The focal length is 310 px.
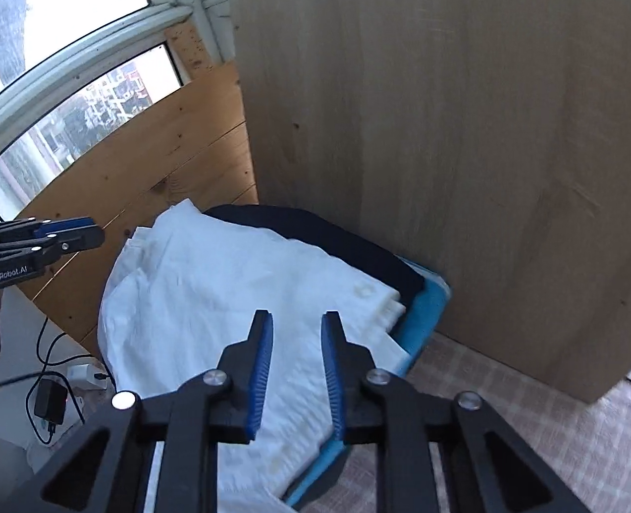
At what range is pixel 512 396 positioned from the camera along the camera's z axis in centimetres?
26.3

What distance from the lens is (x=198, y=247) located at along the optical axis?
233mm

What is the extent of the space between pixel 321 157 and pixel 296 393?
232 millimetres

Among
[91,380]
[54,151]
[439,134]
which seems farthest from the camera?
[91,380]

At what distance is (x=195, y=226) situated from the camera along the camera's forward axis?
0.250m

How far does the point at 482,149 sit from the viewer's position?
19.5cm

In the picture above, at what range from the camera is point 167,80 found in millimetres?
359

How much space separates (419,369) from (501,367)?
101 millimetres

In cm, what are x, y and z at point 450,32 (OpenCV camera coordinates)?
(9.8, -15.2, 15.4)

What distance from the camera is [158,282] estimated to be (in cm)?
21.9

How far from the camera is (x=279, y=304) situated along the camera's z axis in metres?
0.192

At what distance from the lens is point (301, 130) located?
29.8 centimetres

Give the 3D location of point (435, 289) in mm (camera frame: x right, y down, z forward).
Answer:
(113, 32, 270)

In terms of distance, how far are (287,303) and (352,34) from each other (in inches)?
8.47

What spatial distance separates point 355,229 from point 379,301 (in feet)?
0.510

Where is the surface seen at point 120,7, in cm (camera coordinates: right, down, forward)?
(-26.7, -34.5, 24.7)

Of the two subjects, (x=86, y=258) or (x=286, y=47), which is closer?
(x=286, y=47)

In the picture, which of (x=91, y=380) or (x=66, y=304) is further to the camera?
(x=91, y=380)

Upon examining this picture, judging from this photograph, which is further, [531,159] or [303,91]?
[303,91]

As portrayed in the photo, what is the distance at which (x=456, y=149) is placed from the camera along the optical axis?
8.27 inches

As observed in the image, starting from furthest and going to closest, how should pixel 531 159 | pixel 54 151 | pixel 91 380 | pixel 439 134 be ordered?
1. pixel 91 380
2. pixel 54 151
3. pixel 439 134
4. pixel 531 159

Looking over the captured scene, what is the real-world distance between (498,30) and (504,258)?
0.613 feet

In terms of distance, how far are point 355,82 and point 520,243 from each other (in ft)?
0.645
